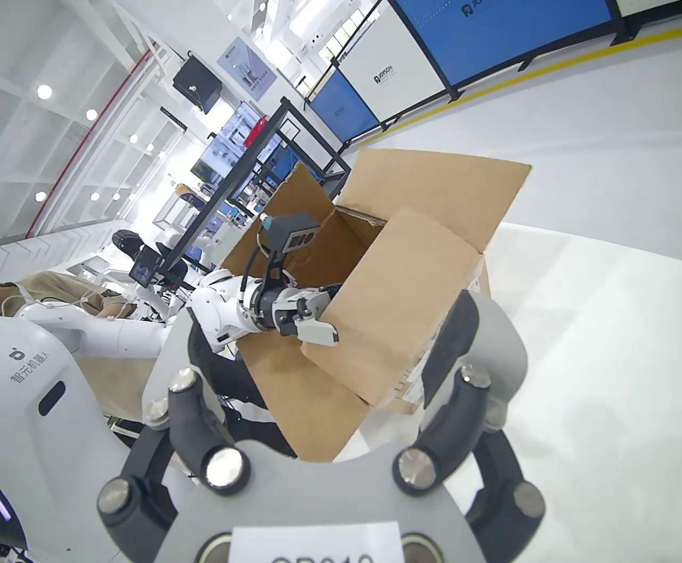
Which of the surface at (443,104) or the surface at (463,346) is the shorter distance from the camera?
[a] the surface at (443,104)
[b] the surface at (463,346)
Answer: b
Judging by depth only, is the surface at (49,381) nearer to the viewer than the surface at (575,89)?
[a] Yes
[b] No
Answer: a
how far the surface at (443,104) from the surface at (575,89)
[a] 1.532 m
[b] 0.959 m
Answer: a
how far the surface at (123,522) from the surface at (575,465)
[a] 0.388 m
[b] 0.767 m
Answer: a
